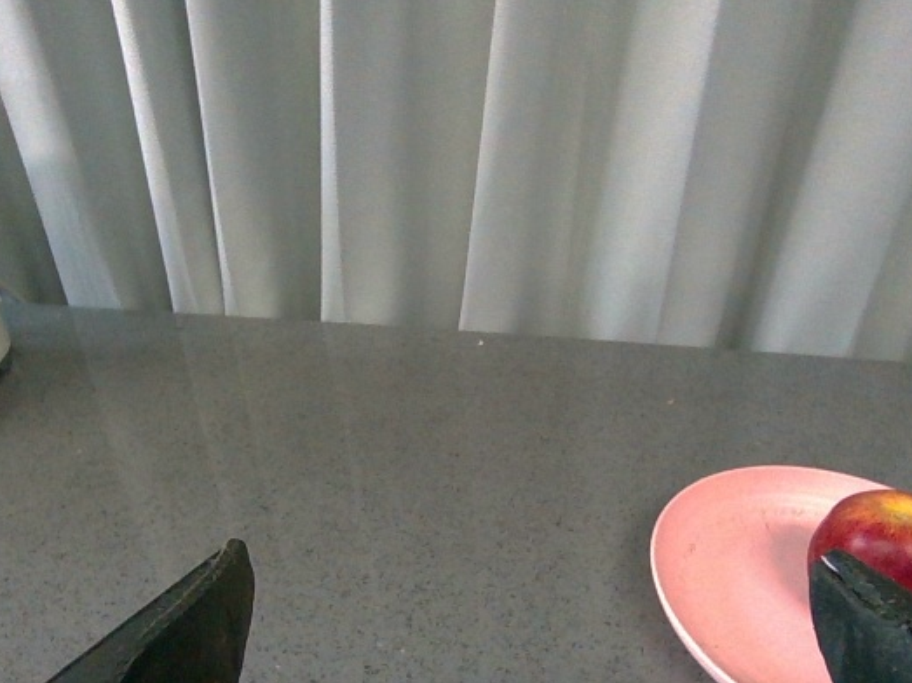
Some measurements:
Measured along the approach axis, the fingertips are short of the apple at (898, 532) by 20.4 cm.
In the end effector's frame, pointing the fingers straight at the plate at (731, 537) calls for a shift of 17.0 cm right and 22.4 cm down.
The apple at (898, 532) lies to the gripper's right.
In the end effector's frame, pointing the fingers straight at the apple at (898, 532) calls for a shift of 21.8 cm right and 15.8 cm down.
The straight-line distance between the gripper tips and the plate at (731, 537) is 39.8 cm.
